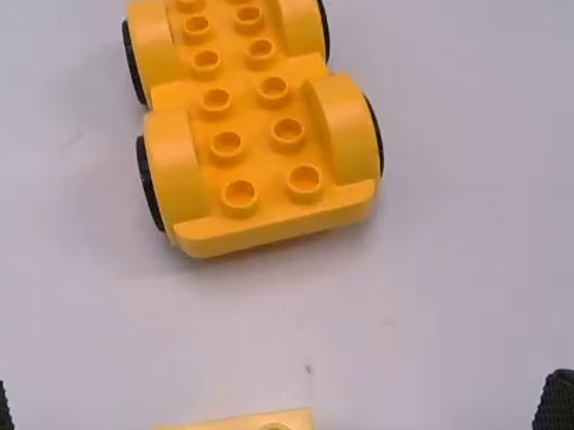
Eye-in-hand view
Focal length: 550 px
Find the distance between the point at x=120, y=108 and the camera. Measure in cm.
18.0 cm
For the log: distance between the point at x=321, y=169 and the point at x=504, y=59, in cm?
9.0 cm
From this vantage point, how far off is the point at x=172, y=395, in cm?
13.0 cm
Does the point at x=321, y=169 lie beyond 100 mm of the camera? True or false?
true
